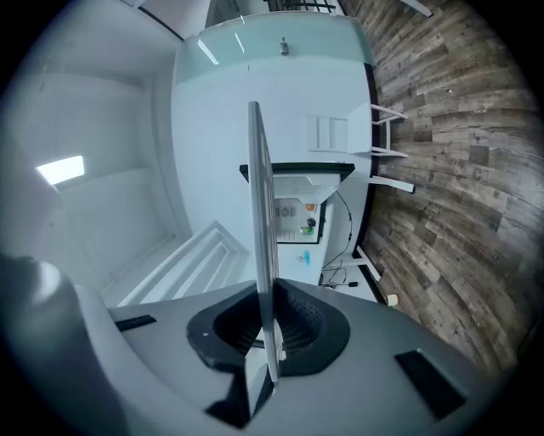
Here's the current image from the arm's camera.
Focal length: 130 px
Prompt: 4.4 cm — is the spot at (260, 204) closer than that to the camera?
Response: Nope.

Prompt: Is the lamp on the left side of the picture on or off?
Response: It is on, glowing bright white.

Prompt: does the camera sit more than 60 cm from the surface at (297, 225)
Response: Yep.

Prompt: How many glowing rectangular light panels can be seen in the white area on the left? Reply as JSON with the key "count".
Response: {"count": 1}

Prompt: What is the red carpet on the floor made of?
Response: There's no red carpet; the floor is grey-brown wood-look planks.

